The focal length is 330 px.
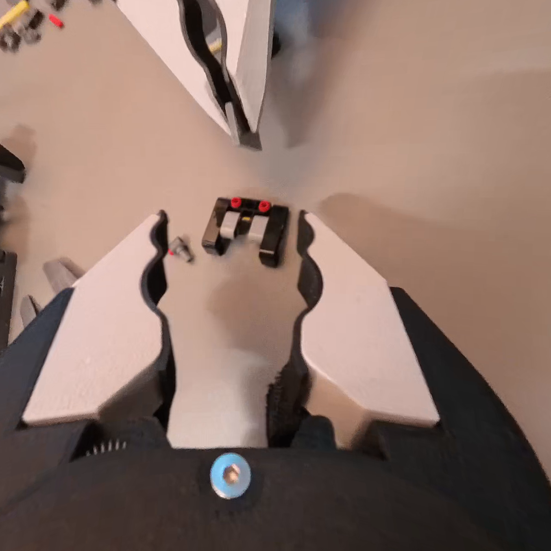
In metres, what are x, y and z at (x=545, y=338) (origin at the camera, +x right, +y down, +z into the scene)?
(0.107, 0.024, 0.153)

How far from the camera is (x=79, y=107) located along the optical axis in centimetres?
20.9

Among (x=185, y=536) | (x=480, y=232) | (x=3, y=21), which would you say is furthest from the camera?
(x=3, y=21)

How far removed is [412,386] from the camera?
0.237 ft

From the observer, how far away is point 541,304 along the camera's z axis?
154mm

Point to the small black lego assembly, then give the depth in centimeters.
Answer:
(246, 229), 17.3 centimeters

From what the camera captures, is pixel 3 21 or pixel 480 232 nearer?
pixel 480 232

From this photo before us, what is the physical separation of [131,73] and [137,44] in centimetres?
2.2

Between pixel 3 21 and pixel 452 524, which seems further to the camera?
pixel 3 21

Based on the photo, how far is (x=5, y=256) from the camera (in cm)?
20.0

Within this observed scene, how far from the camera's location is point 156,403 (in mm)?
73

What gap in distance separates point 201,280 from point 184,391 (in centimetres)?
6.1

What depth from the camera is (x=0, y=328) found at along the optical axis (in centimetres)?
19.7

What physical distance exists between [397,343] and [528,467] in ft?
0.091

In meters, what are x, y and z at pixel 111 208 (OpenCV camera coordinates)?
(-0.108, -0.044, 0.197)

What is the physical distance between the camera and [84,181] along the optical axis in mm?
202

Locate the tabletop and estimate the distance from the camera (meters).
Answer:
(434,153), 0.166 meters

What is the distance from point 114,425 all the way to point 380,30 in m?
0.216

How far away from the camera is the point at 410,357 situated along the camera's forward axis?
3.07 inches
